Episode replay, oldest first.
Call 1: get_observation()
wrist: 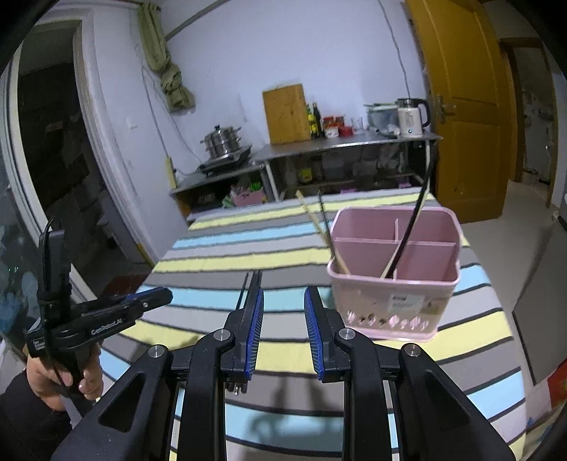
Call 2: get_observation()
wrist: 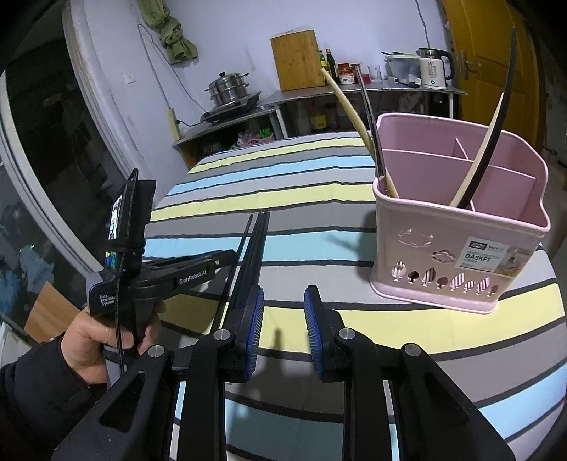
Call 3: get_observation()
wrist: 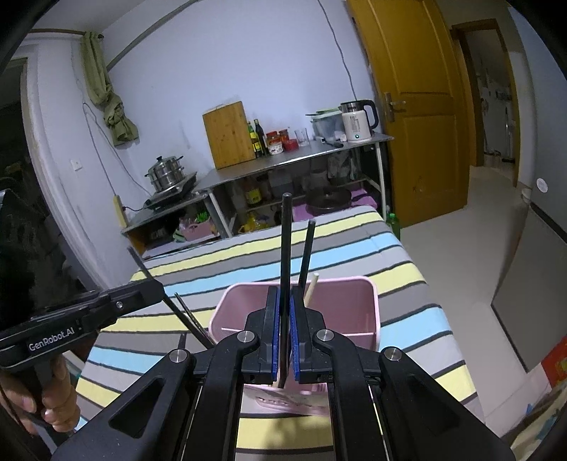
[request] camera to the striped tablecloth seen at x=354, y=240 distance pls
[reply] 44.5 cm.
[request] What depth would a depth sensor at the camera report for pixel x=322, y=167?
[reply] 149.9 cm.
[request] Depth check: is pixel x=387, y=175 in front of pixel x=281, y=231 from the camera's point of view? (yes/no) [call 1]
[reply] No.
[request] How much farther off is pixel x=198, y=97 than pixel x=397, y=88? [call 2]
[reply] 59.6 cm.
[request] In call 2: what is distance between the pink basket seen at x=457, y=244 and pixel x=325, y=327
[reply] 10.9 cm.
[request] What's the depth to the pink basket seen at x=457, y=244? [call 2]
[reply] 11.2 cm.
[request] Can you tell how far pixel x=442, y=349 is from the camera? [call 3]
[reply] 19.5 cm.
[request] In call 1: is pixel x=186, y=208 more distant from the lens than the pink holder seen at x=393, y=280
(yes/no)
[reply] Yes.
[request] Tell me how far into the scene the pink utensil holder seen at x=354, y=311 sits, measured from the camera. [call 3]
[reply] 19.8 cm.
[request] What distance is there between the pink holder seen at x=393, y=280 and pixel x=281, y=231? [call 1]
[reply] 36.2 cm.
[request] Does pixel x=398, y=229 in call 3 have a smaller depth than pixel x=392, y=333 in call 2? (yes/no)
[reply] No.
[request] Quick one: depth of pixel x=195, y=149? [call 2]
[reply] 140.2 cm.
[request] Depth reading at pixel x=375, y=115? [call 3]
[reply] 99.1 cm.
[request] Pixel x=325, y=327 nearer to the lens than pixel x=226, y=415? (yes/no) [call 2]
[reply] Yes.
